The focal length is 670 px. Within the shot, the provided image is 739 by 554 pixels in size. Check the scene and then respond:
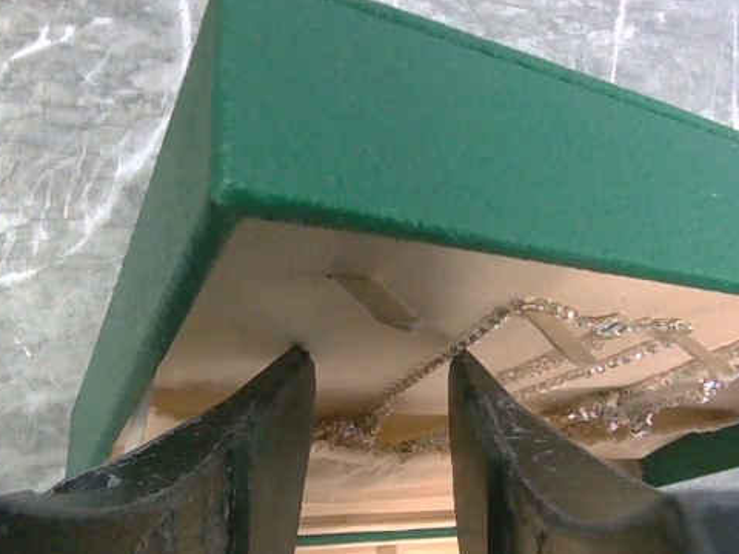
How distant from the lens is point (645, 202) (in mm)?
79

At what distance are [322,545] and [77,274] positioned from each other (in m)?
0.134

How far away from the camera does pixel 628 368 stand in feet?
0.577

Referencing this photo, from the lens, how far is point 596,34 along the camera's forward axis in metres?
0.406

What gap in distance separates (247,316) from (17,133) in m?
0.177

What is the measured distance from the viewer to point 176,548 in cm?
6.1

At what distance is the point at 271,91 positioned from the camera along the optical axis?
6.2 cm

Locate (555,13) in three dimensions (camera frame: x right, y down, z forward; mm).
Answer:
(112, -158, 393)

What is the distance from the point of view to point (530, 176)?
72mm

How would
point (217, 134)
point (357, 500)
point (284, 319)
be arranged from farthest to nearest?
point (357, 500) > point (284, 319) > point (217, 134)

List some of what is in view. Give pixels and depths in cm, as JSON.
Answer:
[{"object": "mixed jewelry", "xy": [571, 357], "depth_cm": 16.4}]

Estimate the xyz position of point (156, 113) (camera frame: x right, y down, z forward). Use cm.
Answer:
(-8.7, -6.7, 27.7)

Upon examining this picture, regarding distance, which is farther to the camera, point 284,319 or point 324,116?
point 284,319

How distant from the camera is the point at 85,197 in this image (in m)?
0.260

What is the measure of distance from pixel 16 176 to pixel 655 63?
37.8 centimetres

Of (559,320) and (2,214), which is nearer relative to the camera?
(559,320)

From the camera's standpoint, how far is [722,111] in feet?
1.485
